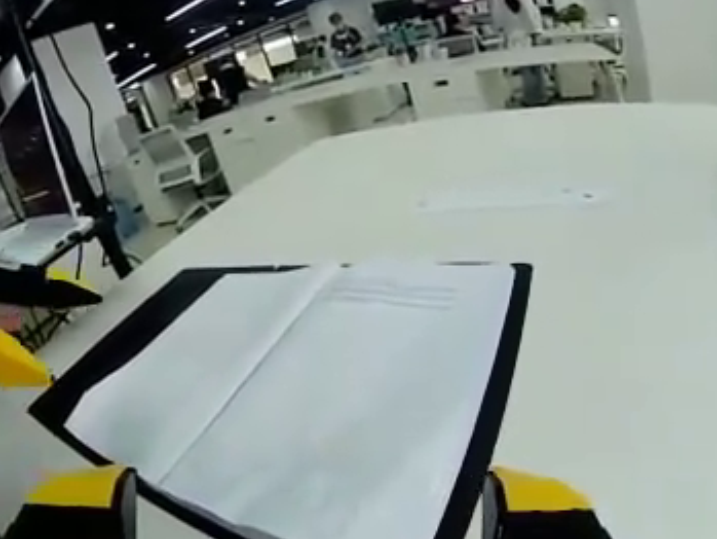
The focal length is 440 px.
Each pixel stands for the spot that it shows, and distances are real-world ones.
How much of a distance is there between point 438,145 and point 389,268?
503 millimetres

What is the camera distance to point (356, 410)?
28.2cm

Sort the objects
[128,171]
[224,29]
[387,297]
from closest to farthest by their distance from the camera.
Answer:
[387,297] → [128,171] → [224,29]

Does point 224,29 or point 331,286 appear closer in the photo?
point 331,286

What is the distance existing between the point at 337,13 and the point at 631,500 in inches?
245.98

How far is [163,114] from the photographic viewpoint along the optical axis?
497.4 cm

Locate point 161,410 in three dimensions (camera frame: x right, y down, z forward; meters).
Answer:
(-0.168, 0.122, 0.333)

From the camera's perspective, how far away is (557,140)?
0.70 metres

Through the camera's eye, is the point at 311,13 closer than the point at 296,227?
No

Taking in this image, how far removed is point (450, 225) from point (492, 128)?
47.3cm

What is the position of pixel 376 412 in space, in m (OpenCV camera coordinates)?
(0.014, 0.094, 0.277)

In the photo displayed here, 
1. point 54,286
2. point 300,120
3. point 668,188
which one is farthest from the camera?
point 300,120

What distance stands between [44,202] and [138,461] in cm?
54.1

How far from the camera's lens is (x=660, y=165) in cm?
52.1

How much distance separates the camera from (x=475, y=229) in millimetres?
489

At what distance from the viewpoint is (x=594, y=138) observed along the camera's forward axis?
0.68 m

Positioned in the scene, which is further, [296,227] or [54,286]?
[296,227]

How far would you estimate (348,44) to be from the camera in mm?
5161

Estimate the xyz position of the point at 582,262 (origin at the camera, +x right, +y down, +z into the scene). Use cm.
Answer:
(21.5, -0.9, 37.7)

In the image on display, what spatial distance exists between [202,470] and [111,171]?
4.08m

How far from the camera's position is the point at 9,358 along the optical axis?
170 millimetres

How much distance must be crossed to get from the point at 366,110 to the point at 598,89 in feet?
8.87

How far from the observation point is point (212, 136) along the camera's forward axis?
2.90 meters
